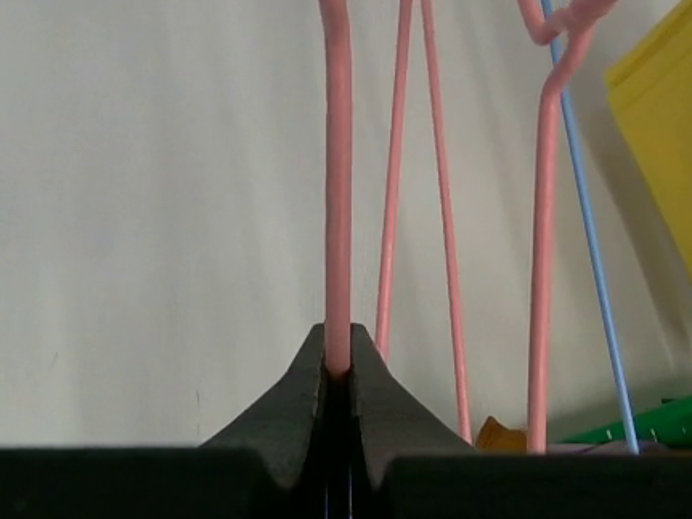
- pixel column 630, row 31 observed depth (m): 0.618
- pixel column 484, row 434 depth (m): 0.408
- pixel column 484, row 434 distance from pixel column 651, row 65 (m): 0.303
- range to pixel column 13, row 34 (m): 0.545
